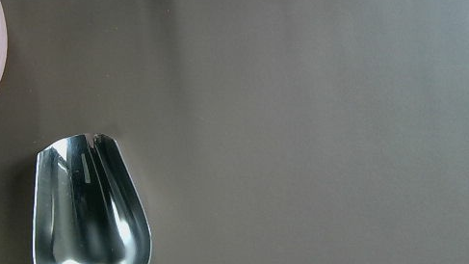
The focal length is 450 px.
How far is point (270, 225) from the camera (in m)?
0.411
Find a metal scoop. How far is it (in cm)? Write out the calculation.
Location: (92, 236)
Edge pixels: (33, 249), (150, 249)
Size in pixels = 150 − 33 = 117 px
Actual size ≈ 9.7 cm
Depth = focal length × actual size / size in pixels = 450 × 9.7 / 117 = 37.3 cm
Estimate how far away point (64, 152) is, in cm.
39.5
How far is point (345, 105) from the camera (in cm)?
41.9
